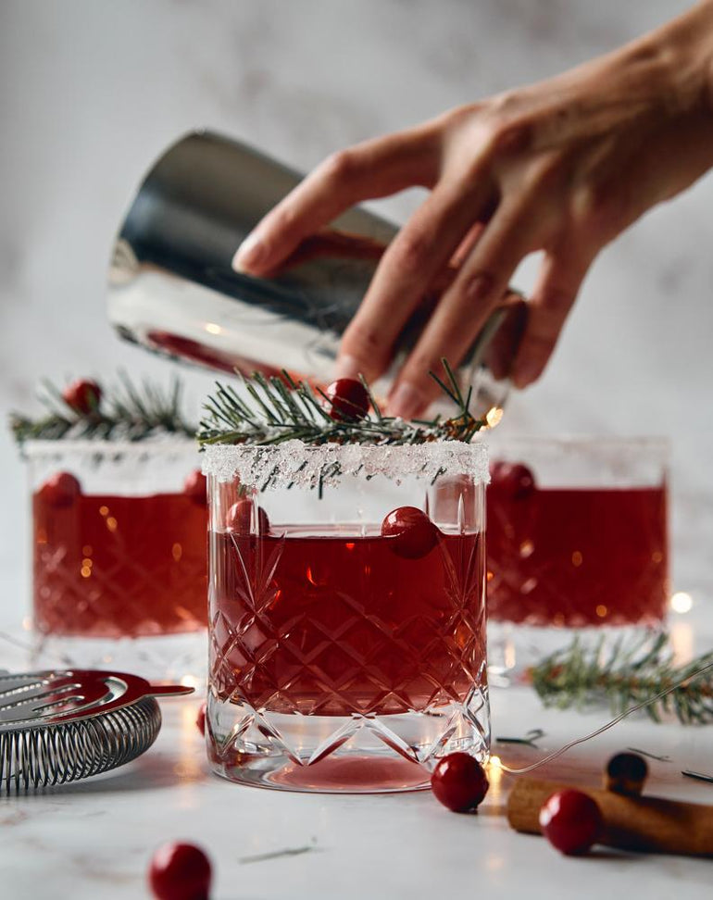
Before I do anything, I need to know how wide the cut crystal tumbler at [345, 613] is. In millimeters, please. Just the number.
77

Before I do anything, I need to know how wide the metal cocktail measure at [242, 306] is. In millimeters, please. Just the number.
81

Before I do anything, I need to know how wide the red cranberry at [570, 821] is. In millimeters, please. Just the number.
16

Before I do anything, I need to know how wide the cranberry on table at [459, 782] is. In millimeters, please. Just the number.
16

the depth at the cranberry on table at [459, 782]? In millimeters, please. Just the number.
447

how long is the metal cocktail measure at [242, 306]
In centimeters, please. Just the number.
16

